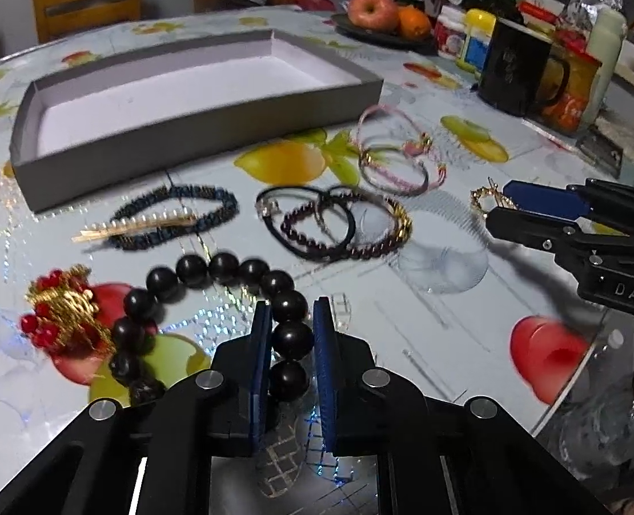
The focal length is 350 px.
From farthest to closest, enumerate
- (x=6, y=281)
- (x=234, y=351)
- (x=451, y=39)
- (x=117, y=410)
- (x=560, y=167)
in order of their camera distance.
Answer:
(x=451, y=39) > (x=560, y=167) > (x=6, y=281) > (x=234, y=351) > (x=117, y=410)

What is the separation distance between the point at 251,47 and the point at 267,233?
0.30 metres

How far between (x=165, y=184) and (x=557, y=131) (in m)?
0.47

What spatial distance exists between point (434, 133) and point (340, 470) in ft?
0.94

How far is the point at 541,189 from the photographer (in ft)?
0.63

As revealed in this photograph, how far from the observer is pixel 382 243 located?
188 mm

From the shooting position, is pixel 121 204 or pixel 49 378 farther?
pixel 121 204

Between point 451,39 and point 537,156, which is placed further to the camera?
point 451,39

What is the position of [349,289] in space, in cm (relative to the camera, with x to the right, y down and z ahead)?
(1.6, 1.6, 16.8)

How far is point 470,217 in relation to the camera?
0.22 metres

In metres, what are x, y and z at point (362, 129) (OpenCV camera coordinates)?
(0.040, -0.107, 0.282)

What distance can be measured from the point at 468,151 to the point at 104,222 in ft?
0.96

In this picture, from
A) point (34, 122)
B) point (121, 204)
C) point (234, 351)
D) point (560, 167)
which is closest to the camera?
point (234, 351)

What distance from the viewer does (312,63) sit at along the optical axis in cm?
34.2

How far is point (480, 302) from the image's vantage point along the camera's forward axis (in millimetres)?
172

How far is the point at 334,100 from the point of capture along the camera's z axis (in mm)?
260

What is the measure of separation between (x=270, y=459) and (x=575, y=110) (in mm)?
514

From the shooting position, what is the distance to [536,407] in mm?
131

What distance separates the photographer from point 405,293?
0.17 m

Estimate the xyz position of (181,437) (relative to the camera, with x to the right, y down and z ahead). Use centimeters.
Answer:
(-2.5, 3.5, 5.8)

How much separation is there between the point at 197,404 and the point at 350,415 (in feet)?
0.11

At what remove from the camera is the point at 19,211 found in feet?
0.55

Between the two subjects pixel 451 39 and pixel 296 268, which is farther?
pixel 451 39
